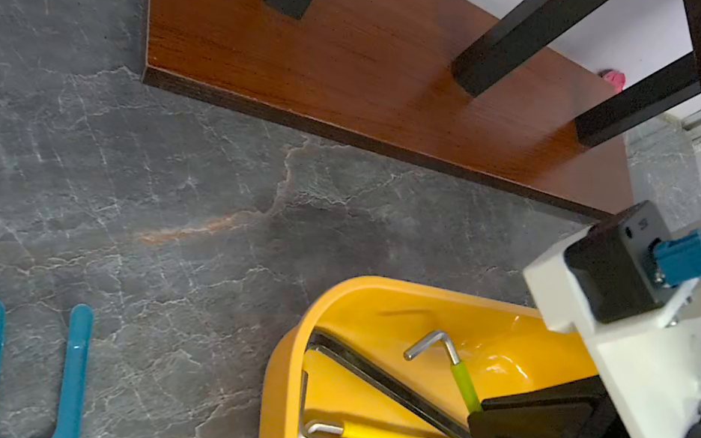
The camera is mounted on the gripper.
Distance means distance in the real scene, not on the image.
Input: Length of the straight line joining the point at <99, 359> and the point at <207, 179>? Tell me briefly.
Output: They're about 10.5 cm apart.
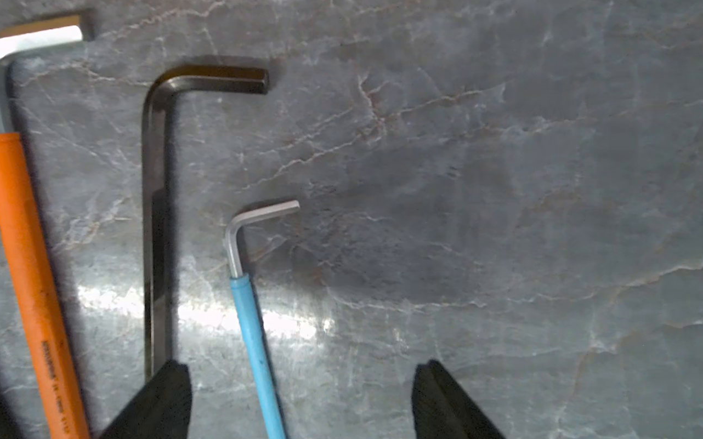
Input: Length of the straight line joining the point at <236, 153> and the point at <214, 295>? Tell me briefly.
Output: They're about 5.1 cm apart.
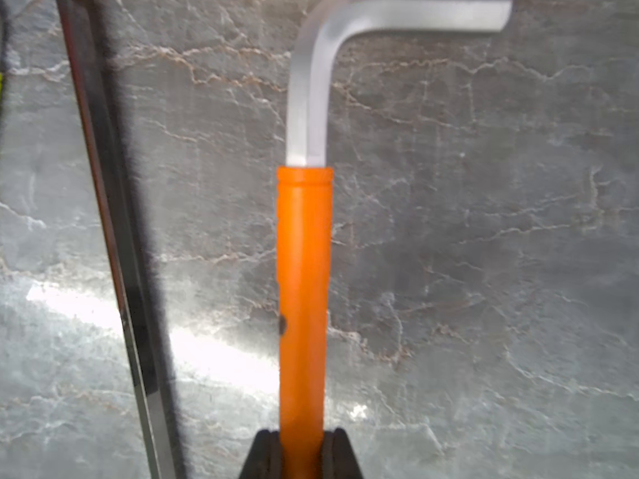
Input: Length of the straight line joining the point at <184, 31> and the point at <61, 30>? Tell me briefly.
Output: They're about 4.3 cm apart.
